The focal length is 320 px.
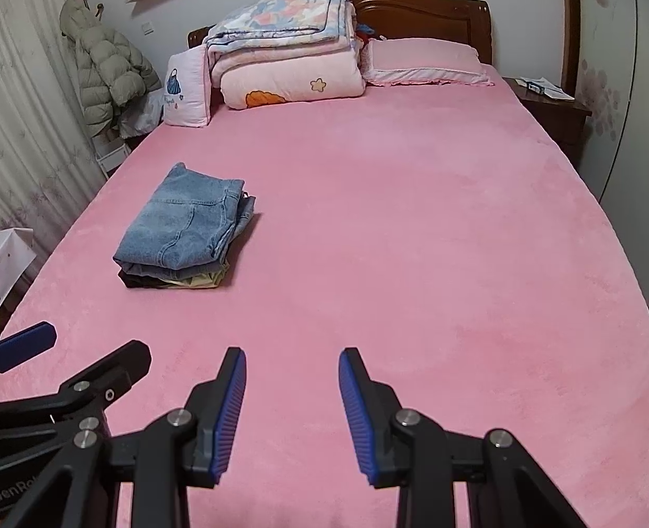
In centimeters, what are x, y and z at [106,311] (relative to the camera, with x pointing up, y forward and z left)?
(-10.4, 58.3, 47.8)

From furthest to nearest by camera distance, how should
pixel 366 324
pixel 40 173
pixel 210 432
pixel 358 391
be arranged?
pixel 40 173
pixel 366 324
pixel 358 391
pixel 210 432

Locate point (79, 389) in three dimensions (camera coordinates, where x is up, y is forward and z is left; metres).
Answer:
(-0.045, 0.084, 0.087)

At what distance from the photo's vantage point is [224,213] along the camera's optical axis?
61.2 centimetres

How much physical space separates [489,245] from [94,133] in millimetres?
1957

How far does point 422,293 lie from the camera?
20.14 inches

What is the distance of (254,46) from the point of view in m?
1.035

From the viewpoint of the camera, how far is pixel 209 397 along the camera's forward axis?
3.56 inches

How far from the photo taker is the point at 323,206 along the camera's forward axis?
2.330 ft

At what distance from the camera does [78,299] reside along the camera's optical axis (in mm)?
623

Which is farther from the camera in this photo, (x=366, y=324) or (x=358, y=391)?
(x=366, y=324)

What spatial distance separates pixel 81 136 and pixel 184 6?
3.469ft

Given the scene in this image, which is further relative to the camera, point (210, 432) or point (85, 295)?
point (85, 295)

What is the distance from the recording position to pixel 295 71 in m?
1.099

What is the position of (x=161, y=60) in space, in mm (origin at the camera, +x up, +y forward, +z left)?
(1389, 1636, 1056)

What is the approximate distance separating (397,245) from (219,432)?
54.8cm

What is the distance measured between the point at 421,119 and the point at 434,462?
1089 mm

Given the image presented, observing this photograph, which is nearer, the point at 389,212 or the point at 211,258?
the point at 211,258

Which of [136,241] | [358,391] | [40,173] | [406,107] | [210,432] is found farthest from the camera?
[40,173]

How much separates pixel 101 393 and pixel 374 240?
558mm

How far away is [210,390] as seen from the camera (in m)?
0.094

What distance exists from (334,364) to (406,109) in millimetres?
963

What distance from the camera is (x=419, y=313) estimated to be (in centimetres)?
48.7
